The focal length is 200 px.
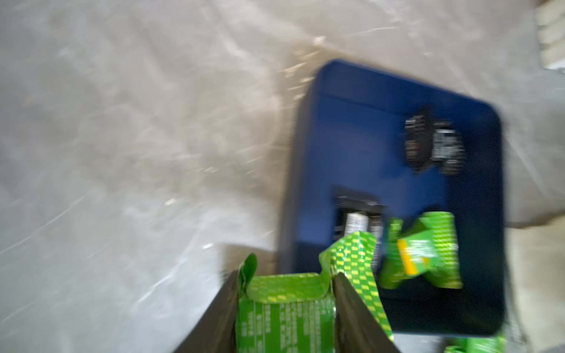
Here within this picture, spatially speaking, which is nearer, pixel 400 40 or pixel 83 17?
pixel 83 17

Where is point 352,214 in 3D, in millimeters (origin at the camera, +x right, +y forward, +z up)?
(66, 189, -39)

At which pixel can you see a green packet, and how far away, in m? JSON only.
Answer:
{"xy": [284, 317], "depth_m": 0.070}

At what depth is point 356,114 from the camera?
0.217 metres

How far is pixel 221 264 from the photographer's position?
0.179 metres

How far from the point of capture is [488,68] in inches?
10.35

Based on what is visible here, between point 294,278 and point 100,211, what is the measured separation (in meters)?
0.183

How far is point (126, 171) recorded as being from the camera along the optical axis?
175 mm

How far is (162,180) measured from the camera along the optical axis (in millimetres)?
179

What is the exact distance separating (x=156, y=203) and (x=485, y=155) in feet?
1.028

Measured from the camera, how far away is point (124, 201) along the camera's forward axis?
0.172m

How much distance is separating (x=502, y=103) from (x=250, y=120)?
331mm

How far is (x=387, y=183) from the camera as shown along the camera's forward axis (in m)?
0.213

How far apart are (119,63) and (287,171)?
0.608ft

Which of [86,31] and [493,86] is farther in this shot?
[493,86]

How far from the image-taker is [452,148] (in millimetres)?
204

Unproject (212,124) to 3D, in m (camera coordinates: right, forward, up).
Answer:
(-0.069, 0.192, 0.043)
